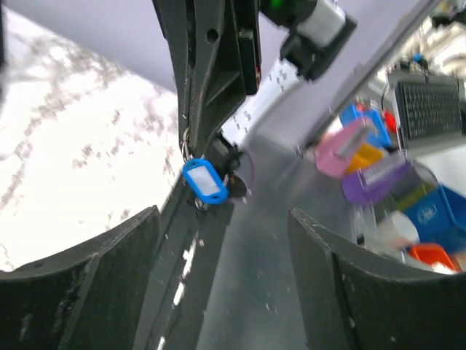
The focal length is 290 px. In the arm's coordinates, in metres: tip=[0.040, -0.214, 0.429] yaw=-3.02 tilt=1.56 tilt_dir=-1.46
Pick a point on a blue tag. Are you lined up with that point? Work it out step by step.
Blue tag: pixel (199, 174)
Where the gripper would land if lowered straight down: (120, 342)
Gap right in the image ≈ -0.005 m, after correcting for the viewing angle (in raw pixels, the point is right of the landing spot)
Gap up in the image ≈ 0.050 m
Image right, in the arm's axes = (cos(yaw), sin(yaw)) = (cos(-3.02), sin(-3.02)) = (-0.993, -0.121)
Image up, in the arm's axes = (-sin(yaw), cos(yaw)) = (0.121, -0.993)
Move = gap right × image right + gap up × image up = -0.005 × (-0.993, -0.121) + 0.050 × (0.121, -0.993) = (0.011, -0.049) m
New position = tip + move = (0.040, -0.214) + (0.011, -0.049) = (0.051, -0.263) m
Distance to move = √(0.011² + (-0.049)²) = 0.050 m
Lined up (within 0.02 m)? 0.050 ≥ 0.02, so no
